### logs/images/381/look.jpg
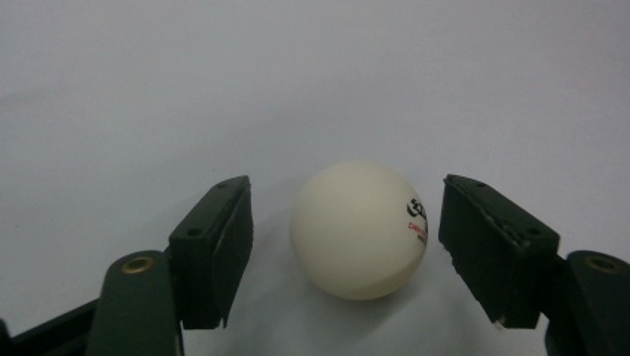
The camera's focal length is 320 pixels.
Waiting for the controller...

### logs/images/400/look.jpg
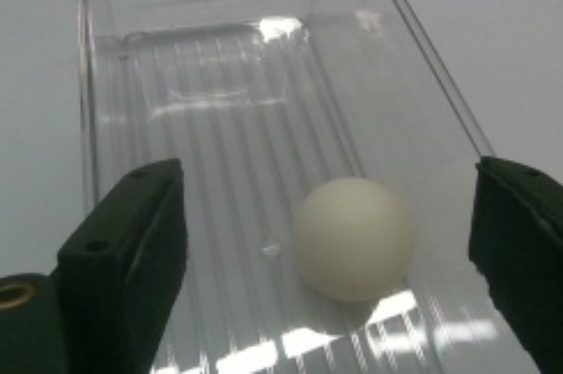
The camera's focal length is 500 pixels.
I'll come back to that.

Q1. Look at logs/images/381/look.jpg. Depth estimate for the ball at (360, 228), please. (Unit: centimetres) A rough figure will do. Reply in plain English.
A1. I'd say 8 cm.

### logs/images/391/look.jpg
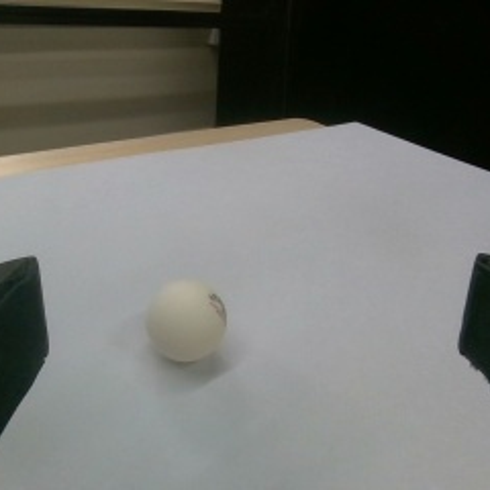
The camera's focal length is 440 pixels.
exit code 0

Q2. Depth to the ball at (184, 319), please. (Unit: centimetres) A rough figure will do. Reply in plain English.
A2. Estimated at 20 cm.

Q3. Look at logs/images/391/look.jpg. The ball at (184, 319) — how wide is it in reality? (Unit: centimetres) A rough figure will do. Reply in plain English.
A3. The ball at (184, 319): about 4 cm.

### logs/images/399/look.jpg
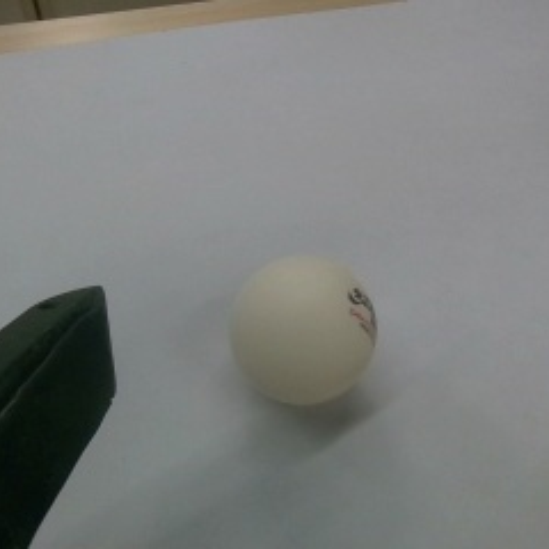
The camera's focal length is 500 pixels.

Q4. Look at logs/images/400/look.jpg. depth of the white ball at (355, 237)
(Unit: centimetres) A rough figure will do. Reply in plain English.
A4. Estimated at 16 cm.

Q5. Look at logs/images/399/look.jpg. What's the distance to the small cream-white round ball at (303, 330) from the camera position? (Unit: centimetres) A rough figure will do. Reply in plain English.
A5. It's 12 cm away.

